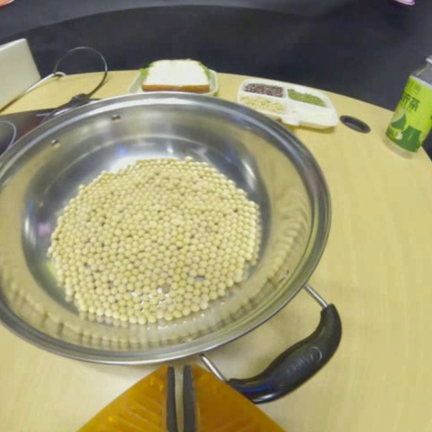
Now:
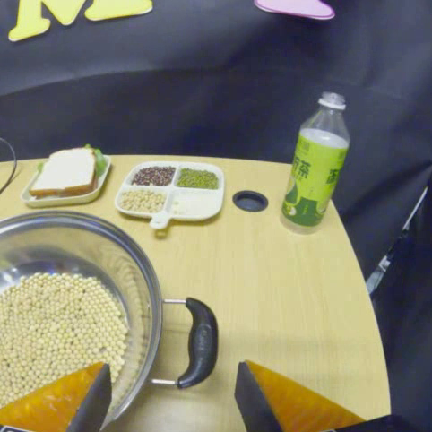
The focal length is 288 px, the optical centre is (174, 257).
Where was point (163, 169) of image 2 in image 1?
[271, 87]
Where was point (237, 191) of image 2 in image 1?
[342, 115]
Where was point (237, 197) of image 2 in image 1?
[343, 119]
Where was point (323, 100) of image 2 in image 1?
[429, 59]
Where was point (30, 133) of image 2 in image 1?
[115, 52]
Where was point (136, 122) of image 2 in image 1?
[231, 49]
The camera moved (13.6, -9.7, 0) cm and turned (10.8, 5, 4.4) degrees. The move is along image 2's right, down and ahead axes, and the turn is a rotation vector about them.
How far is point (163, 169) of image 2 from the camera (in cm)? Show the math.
Same point in image 1: (271, 87)
Lens distortion: too large to triangulate
Estimated depth ≈ 48.7 cm
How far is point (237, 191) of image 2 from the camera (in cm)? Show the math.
Same point in image 1: (342, 115)
Lens distortion: too large to triangulate
Estimated depth ≈ 45.8 cm
